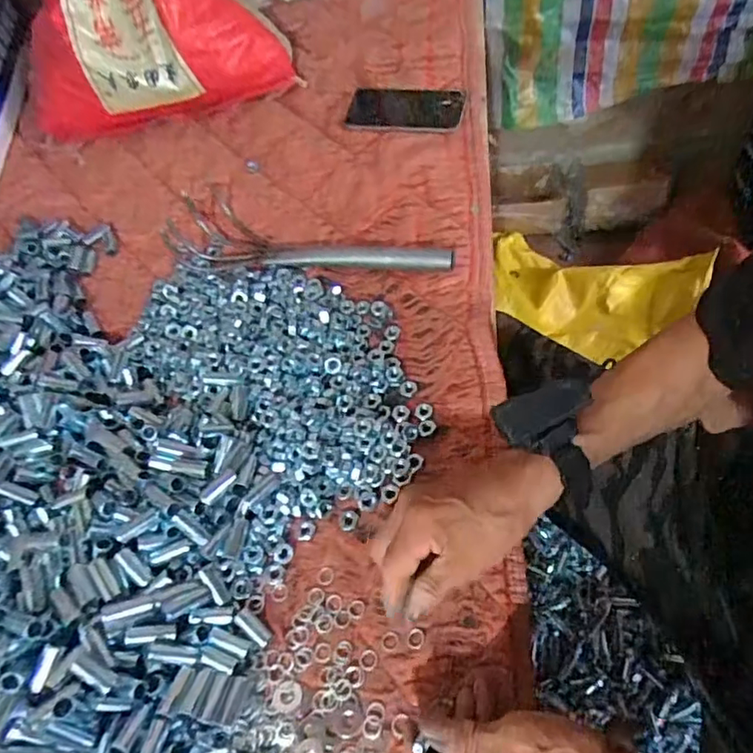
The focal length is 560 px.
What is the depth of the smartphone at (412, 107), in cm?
74.6
